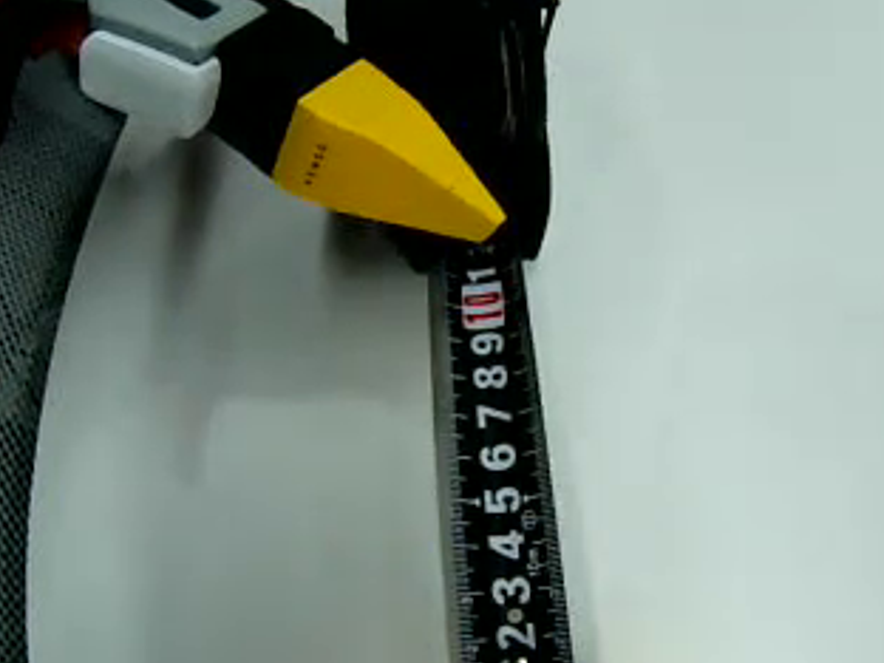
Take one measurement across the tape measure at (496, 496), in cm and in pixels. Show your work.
Physical size ≈ 2.2 cm
Opposite edges: (443, 500), (550, 493)
Size in the image = √((550 − 443)² + (500 − 493)²) = 107 px
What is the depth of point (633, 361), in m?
0.150
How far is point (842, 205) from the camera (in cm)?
16.3
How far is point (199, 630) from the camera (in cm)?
13.1
